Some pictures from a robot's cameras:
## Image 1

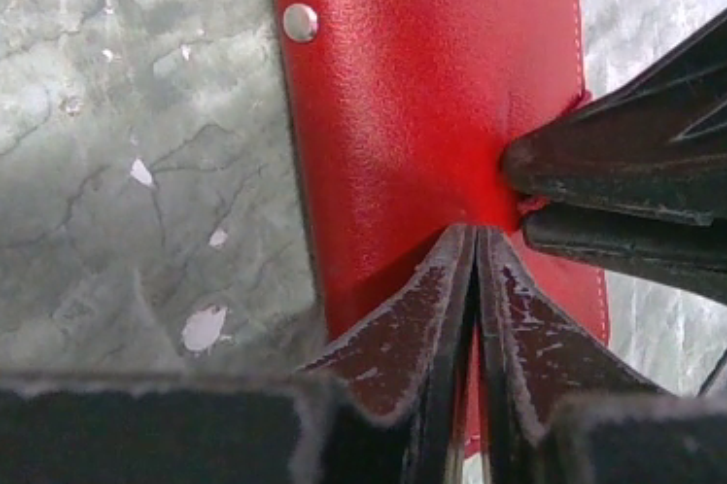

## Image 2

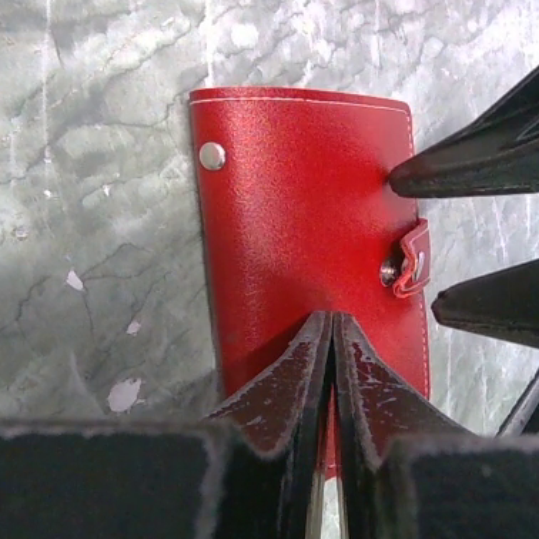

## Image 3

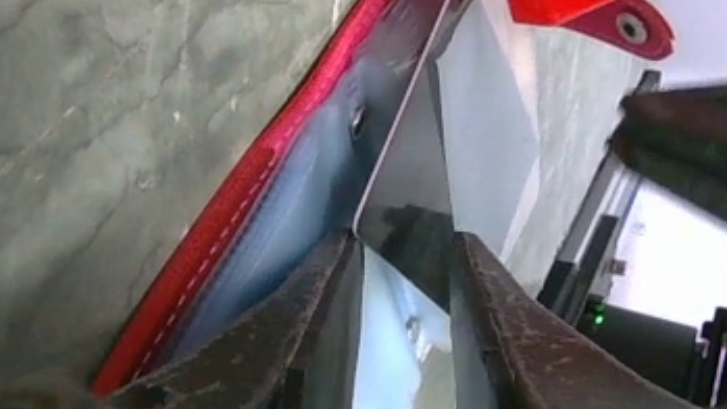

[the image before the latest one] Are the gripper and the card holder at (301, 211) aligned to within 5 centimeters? Yes.
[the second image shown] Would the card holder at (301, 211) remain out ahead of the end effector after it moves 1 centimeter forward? Yes.
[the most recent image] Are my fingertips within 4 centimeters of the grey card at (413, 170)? Yes.
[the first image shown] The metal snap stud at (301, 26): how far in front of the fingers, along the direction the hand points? 2.1 centimeters.
